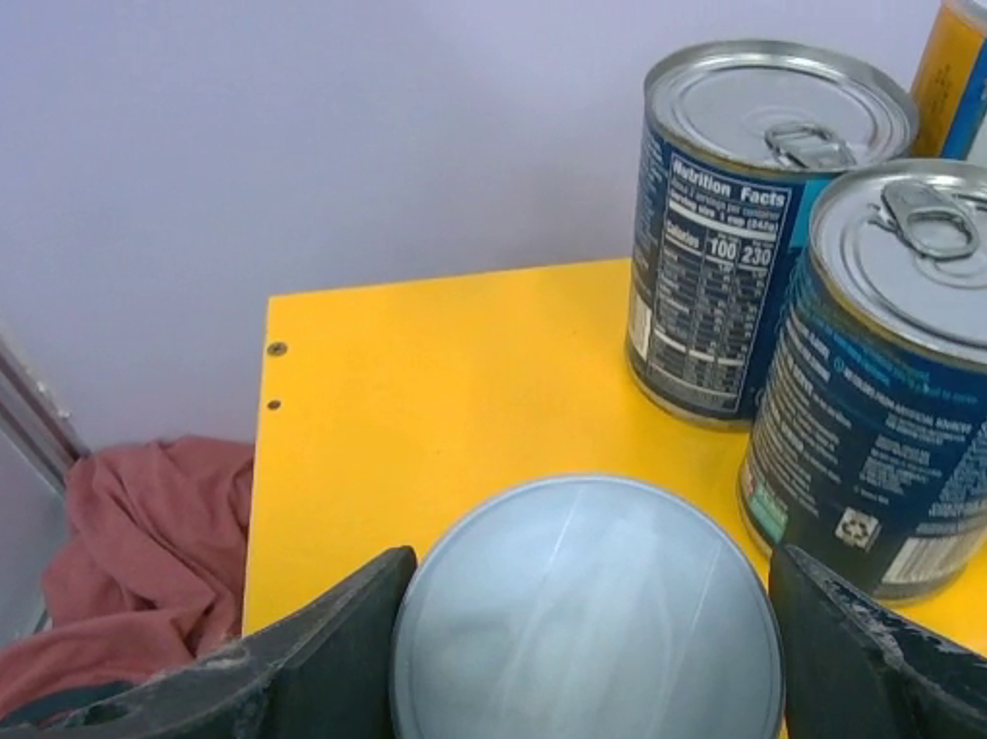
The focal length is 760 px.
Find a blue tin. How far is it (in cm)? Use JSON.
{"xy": [759, 233], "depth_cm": 22.4}
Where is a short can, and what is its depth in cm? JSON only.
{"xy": [585, 678], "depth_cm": 12.1}
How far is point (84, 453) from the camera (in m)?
0.681
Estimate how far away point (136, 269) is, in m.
0.533
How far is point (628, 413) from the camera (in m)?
0.299
